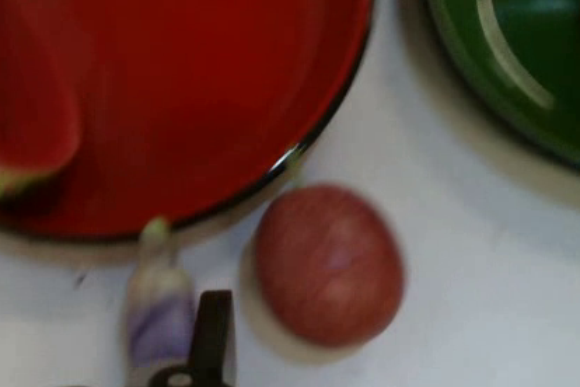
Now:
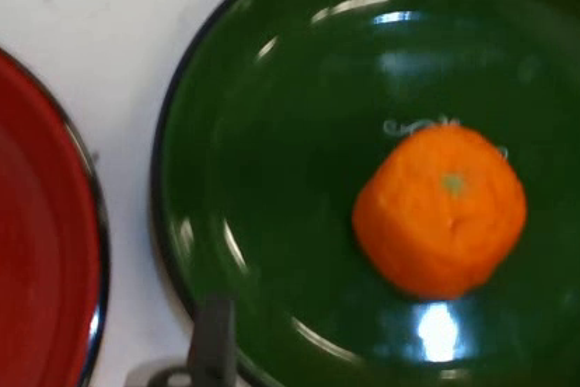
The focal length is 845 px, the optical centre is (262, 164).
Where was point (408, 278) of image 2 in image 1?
out of view
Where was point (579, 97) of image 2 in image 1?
out of view
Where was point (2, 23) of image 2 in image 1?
out of view
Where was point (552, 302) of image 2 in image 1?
out of view
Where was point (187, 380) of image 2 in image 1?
on the gripper
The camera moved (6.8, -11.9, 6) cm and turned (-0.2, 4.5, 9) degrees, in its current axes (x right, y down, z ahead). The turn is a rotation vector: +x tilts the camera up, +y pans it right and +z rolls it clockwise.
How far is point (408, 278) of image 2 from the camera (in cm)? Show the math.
In image 1: out of view, so can't triangulate
Depth by eye ~ 32.9 cm
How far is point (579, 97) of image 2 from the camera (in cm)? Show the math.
In image 1: out of view, so can't triangulate
Depth by eye ~ 37.3 cm
